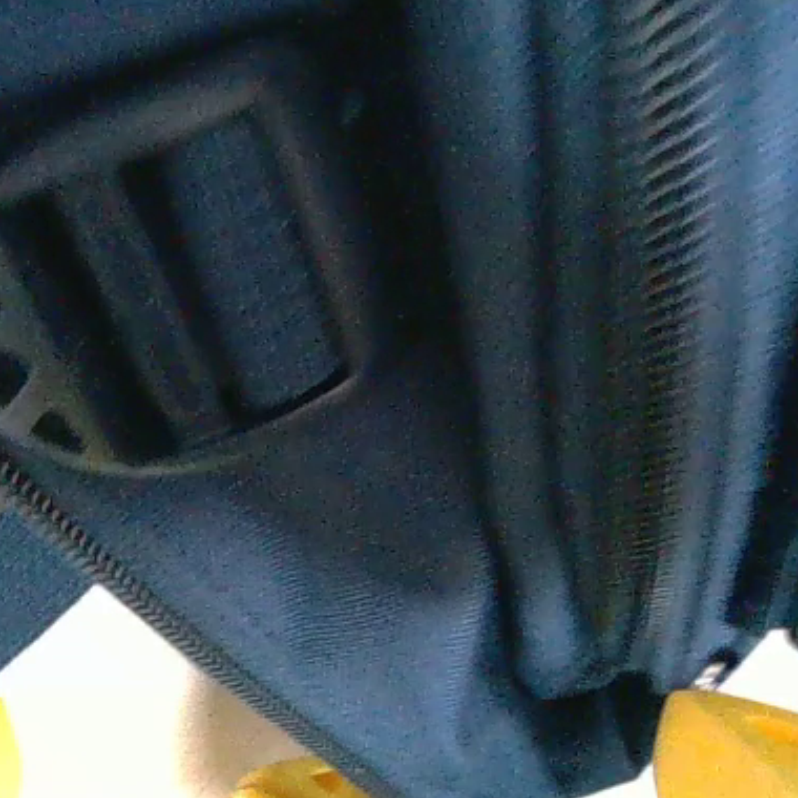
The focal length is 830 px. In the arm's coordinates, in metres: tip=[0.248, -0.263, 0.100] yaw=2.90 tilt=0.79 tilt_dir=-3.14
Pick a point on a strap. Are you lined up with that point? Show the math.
Strap: pixel (11, 584)
Where the gripper would land if it went straight down: (39, 548)
Error right in the picture ≈ -0.005 m
Error up in the picture ≈ -0.006 m
Picture right, in the arm's axes = (cos(yaw), sin(yaw)) = (cos(2.90), sin(2.90)) = (-0.971, 0.239)
Picture up, in the arm's axes = (-sin(yaw), cos(yaw)) = (-0.239, -0.971)
Move = error right × picture right + error up × picture up = -0.005 × (-0.971, 0.239) + (-0.006) × (-0.239, -0.971) = (0.006, 0.005) m
New position = tip + move = (0.248, -0.263) + (0.006, 0.005) = (0.254, -0.258) m
Length of the move = √(0.006² + 0.005²) = 0.008 m
Lined up (within 0.02 m)? 0.008 < 0.02, so yes
